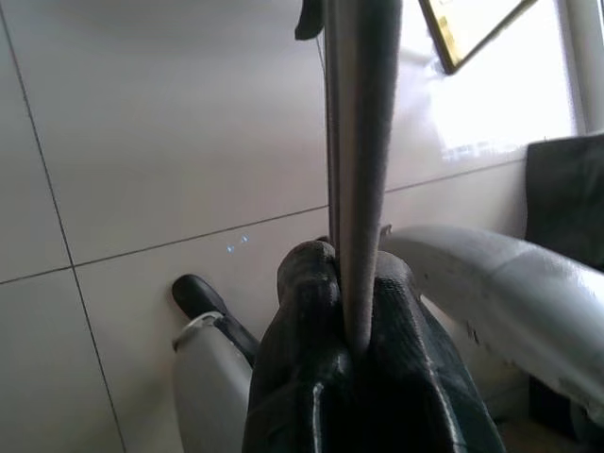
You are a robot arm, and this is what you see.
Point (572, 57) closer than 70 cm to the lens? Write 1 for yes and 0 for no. 0
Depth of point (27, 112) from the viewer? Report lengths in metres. 0.667 m
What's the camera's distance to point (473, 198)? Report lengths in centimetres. 92.8 cm
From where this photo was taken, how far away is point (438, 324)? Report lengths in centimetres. 6.7 cm
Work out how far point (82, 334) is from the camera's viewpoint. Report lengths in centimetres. 69.5 cm
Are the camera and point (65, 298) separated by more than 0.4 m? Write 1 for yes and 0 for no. 1
